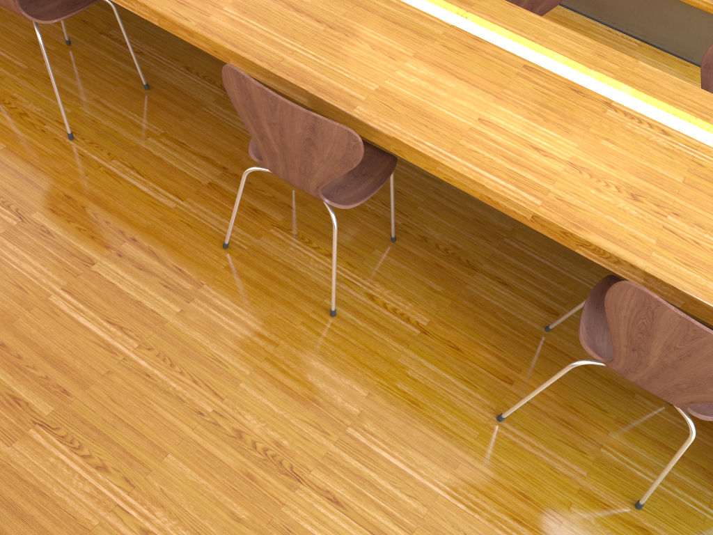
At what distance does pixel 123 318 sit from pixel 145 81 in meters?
1.01

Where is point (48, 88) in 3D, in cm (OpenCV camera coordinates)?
(-113, -66, 226)

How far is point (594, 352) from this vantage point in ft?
4.64

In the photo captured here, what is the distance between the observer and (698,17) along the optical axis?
3.36 meters

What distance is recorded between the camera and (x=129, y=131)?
219 cm

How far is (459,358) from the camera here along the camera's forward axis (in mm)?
1818

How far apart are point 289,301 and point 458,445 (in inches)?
25.2

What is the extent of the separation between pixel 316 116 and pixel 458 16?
2.53 ft

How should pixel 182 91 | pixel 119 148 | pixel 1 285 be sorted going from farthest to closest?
pixel 182 91, pixel 119 148, pixel 1 285

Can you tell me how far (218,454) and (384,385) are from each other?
0.48m

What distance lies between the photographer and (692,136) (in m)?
1.64

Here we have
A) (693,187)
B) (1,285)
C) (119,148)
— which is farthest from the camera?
(119,148)

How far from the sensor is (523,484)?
1.62 metres

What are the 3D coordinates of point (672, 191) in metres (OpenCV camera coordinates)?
(0.75, -0.18, 1.46)

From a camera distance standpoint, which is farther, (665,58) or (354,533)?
(665,58)

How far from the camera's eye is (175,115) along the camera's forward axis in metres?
2.27

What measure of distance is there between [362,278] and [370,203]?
0.32m

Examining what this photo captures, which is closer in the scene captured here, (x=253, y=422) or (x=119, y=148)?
(x=253, y=422)

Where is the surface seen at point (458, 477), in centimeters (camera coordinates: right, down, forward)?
(27, 55, 161)

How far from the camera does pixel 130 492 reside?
148 centimetres

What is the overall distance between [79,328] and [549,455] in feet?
4.38

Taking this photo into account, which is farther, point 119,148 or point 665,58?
point 665,58

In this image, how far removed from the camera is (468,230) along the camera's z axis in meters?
2.12
